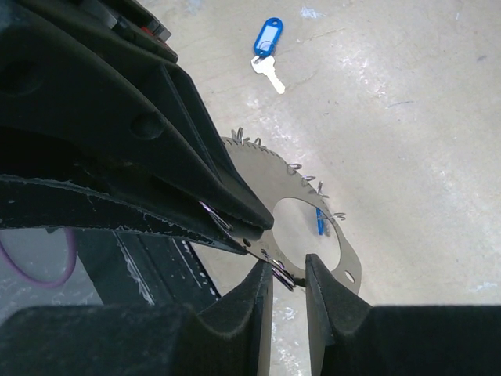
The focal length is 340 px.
If the hand keeps moving straight where it points, how far until the fingertips are level with the blue oblong plastic tag in centimetres? Reply in plain English.
I'd say 31.0cm.
In this wrist-cam shot, is the blue oblong plastic tag right of the fingers?
No
